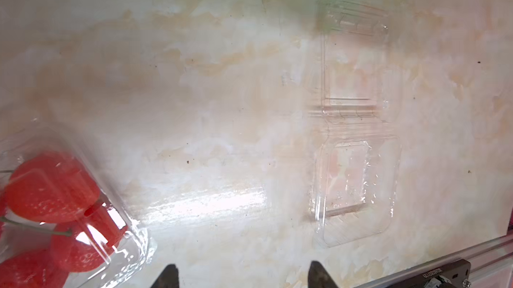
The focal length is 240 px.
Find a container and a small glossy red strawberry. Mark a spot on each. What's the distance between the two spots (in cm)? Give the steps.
Container: pixel (358, 156), depth ≈ 26.9 cm
Small glossy red strawberry: pixel (79, 256), depth ≈ 14.0 cm
Offset in the image plane ≈ 22.8 cm
Depth offset = 26.9 - 14.0 = 12.9 cm
Total distance = √(offset in the image plane² + depth offset²) = √(22.8² + 12.9²) = 26.2 cm
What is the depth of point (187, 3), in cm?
17.5
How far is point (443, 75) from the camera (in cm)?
30.6
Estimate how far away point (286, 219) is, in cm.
24.4
